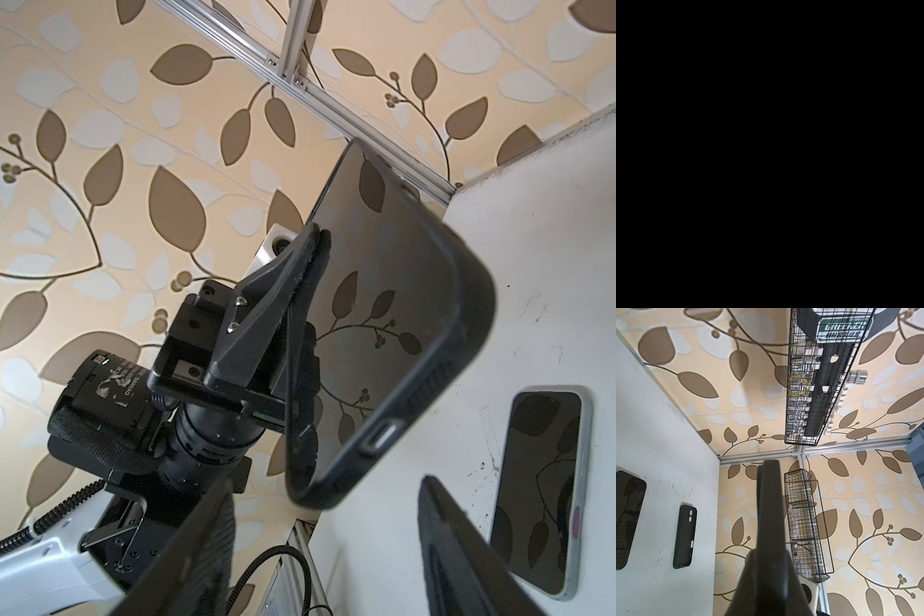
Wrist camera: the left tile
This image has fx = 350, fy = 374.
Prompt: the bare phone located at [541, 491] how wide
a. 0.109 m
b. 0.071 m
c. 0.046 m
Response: b

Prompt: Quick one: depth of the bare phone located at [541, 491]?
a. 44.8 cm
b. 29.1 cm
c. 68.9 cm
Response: b

